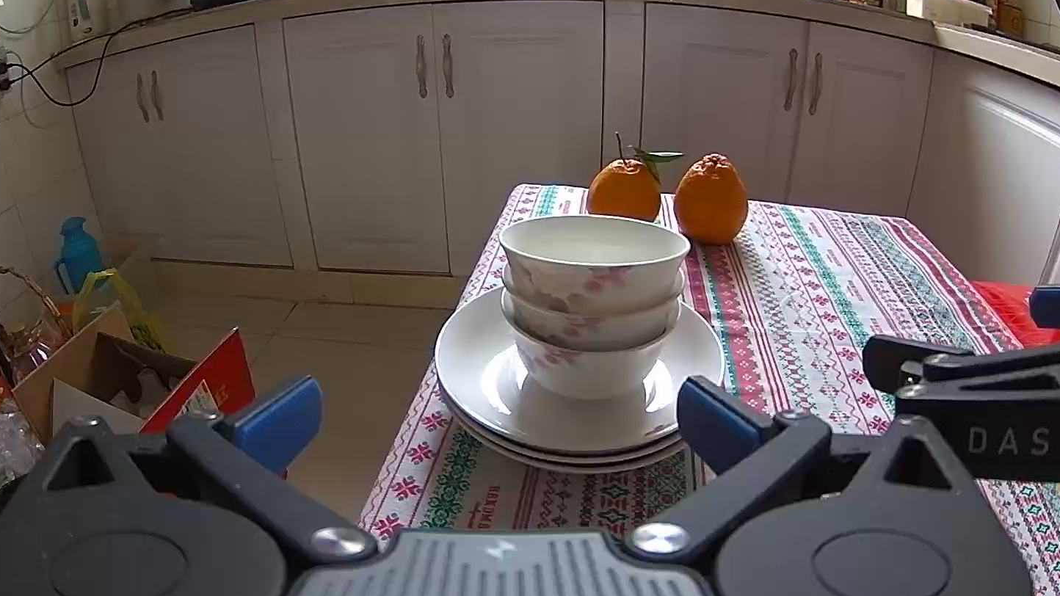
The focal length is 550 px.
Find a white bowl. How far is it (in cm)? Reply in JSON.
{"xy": [581, 243], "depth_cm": 34.3}
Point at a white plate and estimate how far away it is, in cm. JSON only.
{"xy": [483, 375], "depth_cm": 34.3}
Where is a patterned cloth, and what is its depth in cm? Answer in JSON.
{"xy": [793, 299], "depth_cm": 45.7}
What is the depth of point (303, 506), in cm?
6.7
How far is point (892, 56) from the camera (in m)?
0.981
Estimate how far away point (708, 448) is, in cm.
12.1
